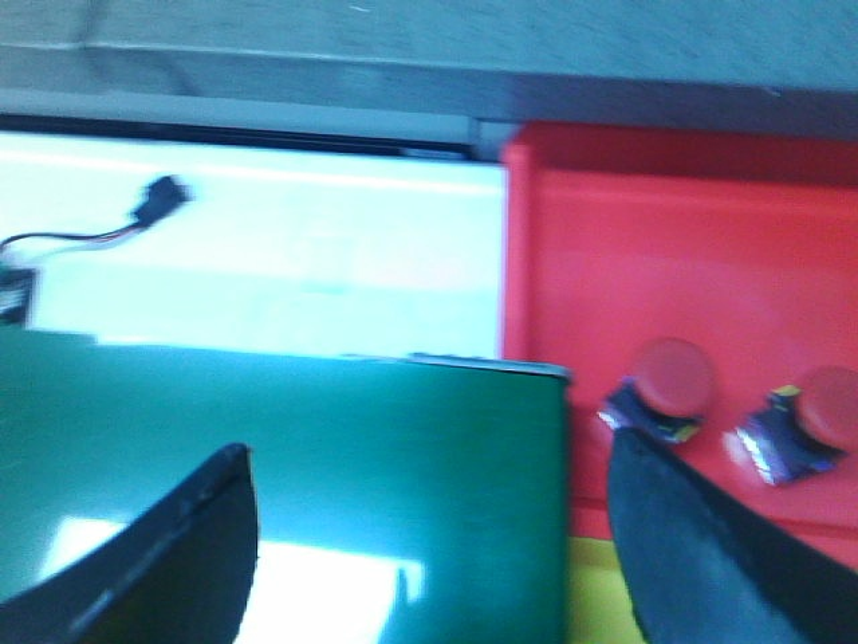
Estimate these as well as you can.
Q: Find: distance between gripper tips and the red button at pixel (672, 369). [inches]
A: 8.3 in
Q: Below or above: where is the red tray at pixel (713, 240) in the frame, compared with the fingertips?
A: above
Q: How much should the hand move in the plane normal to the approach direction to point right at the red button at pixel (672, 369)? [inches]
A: right 4.3 in; down 2.4 in
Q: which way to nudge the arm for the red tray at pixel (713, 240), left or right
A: right
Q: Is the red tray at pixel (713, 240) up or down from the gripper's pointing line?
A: down
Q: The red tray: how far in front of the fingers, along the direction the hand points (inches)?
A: 11.7 in
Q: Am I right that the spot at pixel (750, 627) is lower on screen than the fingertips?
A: yes
